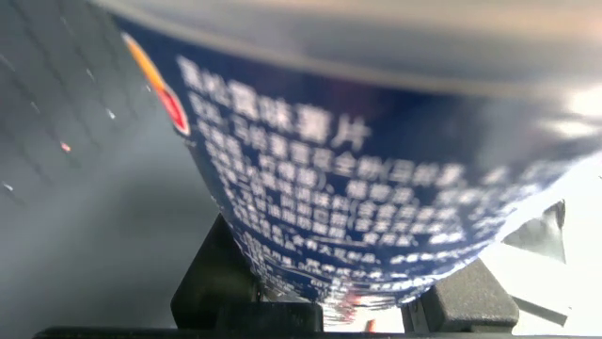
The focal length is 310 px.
| closer to viewer pixel (170,287) vs pixel (208,211) | pixel (170,287) |
| pixel (15,255) depth estimate | 22 cm |
| pixel (18,322) depth | 20 cm |
| depth to pixel (143,233) | 25 cm |
